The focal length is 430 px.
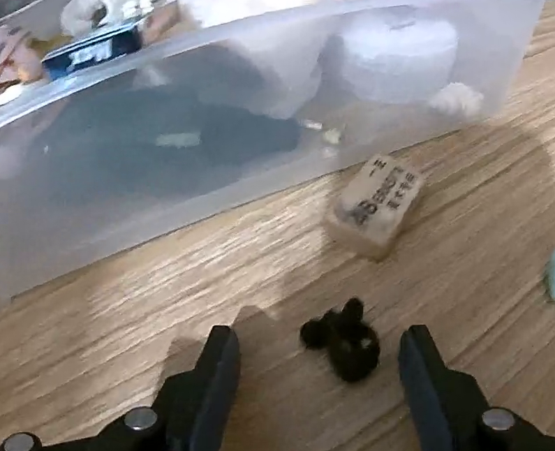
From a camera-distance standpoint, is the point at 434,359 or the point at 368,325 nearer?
the point at 434,359

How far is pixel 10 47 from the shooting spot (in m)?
0.124

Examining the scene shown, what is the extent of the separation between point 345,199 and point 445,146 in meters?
0.062

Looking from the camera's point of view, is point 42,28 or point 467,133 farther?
point 42,28

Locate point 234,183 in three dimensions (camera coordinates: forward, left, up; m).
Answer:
(0.151, 0.015, 0.015)

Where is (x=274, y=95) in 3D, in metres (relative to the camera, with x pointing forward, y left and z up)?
(0.125, 0.001, 0.039)

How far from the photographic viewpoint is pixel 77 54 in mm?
88

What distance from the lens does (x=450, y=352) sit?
0.122m

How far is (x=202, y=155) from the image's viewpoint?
5.24 inches

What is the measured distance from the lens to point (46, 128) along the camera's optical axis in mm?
98

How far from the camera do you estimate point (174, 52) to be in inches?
3.87

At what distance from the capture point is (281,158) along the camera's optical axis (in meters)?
0.151

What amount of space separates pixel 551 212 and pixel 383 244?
0.259 feet

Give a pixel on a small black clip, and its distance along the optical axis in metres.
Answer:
(343,350), 0.120 metres

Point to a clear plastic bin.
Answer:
[252,169]

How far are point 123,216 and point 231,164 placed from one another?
0.041m

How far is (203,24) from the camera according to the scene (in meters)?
0.127

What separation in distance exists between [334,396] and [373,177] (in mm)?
79

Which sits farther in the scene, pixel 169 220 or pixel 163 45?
pixel 169 220
